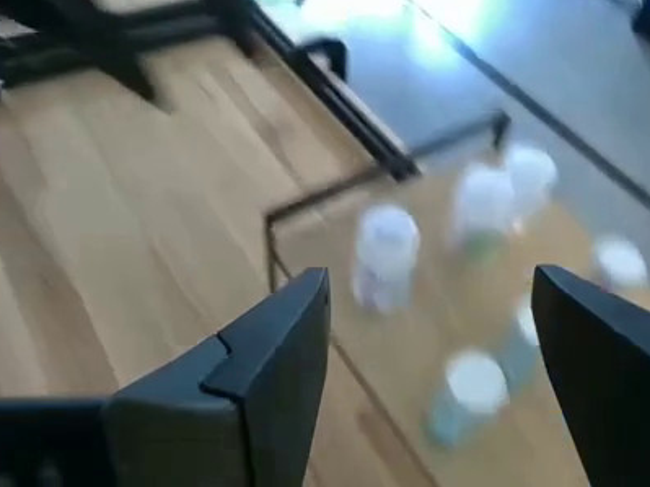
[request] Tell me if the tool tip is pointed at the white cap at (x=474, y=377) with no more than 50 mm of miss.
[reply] No
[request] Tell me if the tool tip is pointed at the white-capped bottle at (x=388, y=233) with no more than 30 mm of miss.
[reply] No
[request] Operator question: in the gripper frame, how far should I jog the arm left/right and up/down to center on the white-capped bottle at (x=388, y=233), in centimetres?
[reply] Left: 1.2 cm; down: 6.2 cm
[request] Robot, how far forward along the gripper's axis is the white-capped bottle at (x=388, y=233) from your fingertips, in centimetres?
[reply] 16.0 cm
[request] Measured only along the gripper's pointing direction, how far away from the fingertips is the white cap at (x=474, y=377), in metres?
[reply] 0.092 m
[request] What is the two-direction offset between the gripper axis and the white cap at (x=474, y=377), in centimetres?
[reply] Right: 2.6 cm; down: 10.0 cm
